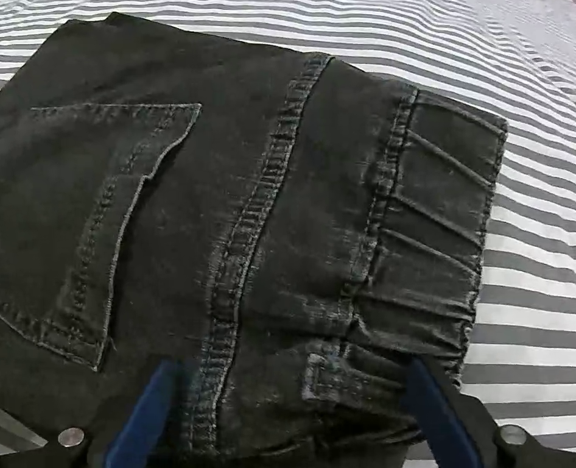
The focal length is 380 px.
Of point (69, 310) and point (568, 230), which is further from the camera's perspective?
point (568, 230)

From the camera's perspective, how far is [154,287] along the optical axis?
0.123 meters

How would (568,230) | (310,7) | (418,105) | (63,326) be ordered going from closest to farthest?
(63,326) → (418,105) → (568,230) → (310,7)

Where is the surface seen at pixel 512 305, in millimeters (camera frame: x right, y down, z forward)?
(100, 30, 143)

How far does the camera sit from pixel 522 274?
152 mm

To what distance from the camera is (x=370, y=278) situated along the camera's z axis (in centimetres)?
12.1

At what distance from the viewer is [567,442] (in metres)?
0.115

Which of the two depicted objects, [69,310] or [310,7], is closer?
[69,310]

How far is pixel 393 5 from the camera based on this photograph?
30.5 cm

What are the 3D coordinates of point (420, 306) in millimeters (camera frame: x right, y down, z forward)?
(44, 24, 118)

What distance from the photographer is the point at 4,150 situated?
0.528 ft

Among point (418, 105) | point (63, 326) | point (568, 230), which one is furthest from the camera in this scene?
point (568, 230)

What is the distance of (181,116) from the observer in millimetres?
153

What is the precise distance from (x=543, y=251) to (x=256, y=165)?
0.148m

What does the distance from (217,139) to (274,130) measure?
23mm

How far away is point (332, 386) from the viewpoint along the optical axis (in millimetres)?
107

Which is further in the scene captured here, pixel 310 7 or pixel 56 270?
pixel 310 7

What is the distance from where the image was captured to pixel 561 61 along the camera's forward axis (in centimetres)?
32.2

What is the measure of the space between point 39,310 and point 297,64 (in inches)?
5.93

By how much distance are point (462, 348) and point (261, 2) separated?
0.303 metres

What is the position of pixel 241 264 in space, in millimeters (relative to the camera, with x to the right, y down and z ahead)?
(-15, 10, 122)

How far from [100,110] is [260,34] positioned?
13.8cm

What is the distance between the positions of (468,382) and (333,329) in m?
0.066
